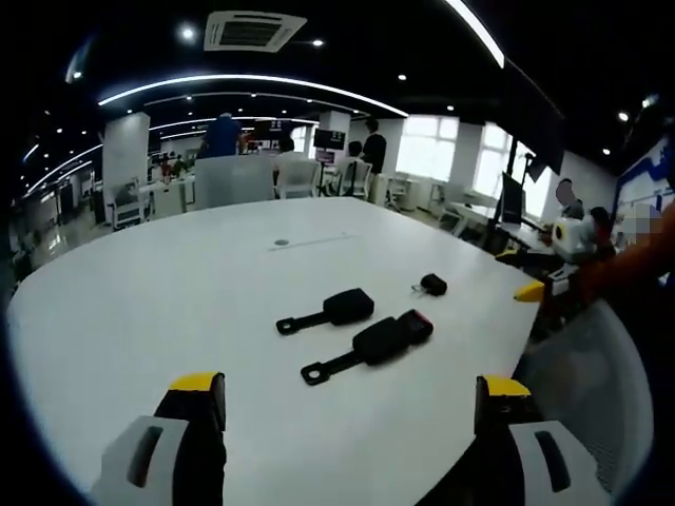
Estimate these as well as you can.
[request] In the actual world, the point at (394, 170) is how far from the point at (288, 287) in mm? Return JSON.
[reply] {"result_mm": 5485}
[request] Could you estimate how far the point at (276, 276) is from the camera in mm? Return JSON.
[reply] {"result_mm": 446}
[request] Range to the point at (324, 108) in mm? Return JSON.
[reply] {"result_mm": 5003}
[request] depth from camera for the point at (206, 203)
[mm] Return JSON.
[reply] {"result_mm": 948}
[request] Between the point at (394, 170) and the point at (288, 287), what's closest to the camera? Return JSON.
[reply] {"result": "point at (288, 287)"}
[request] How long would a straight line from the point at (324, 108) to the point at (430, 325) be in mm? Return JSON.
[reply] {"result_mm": 6641}
